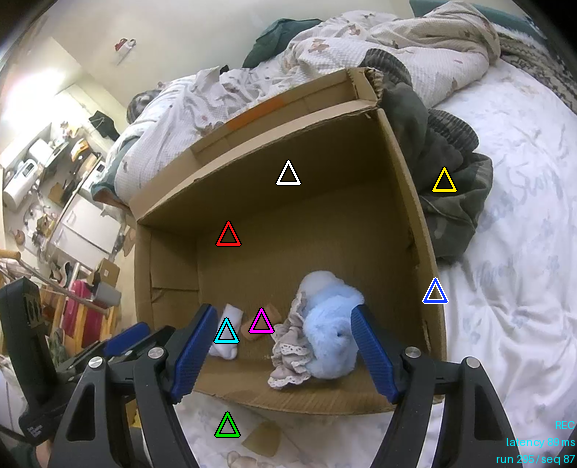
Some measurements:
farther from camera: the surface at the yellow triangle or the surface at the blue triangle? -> The surface at the yellow triangle.
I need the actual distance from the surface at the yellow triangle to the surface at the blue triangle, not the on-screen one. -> 14cm.
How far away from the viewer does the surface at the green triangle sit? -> 19cm.
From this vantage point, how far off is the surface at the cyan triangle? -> 23cm.
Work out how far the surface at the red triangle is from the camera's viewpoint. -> 29cm.
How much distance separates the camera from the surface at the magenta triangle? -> 24cm.
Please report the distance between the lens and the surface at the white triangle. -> 19cm.
